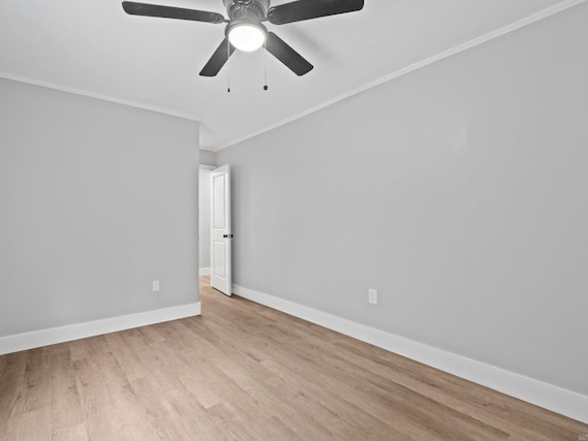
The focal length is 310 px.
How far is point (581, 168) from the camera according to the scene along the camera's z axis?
190cm

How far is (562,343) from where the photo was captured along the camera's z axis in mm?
1955

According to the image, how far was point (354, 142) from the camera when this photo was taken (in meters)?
3.15

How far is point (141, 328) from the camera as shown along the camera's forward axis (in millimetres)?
3288

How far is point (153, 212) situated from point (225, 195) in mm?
1408

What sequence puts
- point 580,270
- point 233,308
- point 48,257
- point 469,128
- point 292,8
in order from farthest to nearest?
point 233,308 > point 48,257 > point 469,128 > point 580,270 > point 292,8

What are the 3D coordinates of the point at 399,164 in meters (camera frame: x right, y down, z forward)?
(0.92, -0.49, 2.77)

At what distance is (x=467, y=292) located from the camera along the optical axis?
2355mm

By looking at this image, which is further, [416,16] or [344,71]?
[344,71]

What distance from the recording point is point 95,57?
242 centimetres

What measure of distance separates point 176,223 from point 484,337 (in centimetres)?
320

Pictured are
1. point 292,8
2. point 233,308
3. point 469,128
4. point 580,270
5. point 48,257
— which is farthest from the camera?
point 233,308

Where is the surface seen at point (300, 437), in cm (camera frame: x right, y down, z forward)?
(3, 115, 165)

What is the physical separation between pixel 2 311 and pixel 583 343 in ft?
14.1

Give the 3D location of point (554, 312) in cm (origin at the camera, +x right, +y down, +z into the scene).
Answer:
(160, 57, 199)

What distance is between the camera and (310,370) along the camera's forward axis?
2417 millimetres

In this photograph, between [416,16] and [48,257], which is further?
[48,257]

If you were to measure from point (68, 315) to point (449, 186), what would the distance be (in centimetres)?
363

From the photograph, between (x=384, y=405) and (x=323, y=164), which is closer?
(x=384, y=405)

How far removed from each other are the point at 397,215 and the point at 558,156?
1126 millimetres

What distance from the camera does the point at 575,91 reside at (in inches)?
75.8

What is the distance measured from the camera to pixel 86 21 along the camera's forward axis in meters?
1.97

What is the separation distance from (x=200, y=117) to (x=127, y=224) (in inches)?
61.8
